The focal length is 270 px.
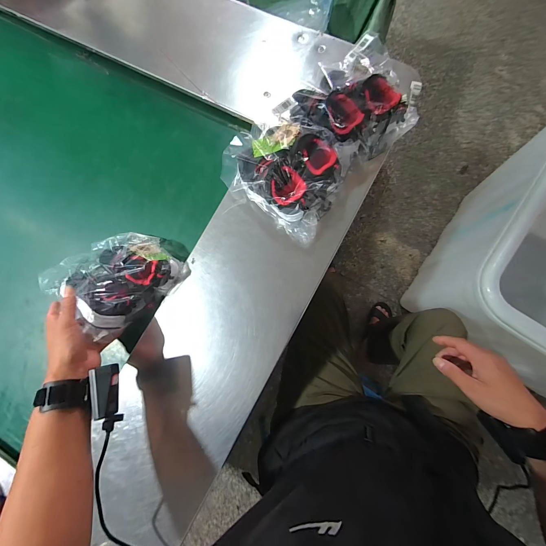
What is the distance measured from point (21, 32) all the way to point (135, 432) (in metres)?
0.986

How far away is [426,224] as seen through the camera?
1.205 meters

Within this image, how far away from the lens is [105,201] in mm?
570

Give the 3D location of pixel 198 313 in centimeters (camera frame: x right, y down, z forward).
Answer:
(-13.9, 7.6, 49.8)

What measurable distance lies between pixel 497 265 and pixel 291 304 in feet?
1.323

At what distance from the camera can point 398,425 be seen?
1.562 ft

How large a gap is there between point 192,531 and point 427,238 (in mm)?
1573

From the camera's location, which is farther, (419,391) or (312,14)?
(312,14)

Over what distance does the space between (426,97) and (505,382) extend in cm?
139.7

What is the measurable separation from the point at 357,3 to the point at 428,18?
31.61 inches

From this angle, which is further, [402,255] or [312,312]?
[402,255]

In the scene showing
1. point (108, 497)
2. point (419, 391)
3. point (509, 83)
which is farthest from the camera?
point (509, 83)

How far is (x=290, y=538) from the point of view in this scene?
0.242 metres

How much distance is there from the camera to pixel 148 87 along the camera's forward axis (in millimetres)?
610

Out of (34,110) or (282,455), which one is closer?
(282,455)

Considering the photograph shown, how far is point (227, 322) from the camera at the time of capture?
49.0cm

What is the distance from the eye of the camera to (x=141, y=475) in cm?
45.6

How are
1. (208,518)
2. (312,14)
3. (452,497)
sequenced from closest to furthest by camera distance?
(452,497), (312,14), (208,518)

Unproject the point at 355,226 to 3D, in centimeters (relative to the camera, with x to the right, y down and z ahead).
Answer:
(39.3, -21.9, 126.9)

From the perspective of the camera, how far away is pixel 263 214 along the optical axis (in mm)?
515

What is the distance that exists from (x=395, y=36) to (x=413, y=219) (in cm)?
93.7

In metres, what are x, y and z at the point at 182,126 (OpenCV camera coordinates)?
(-0.199, -0.324, 0.591)

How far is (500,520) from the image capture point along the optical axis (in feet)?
3.548
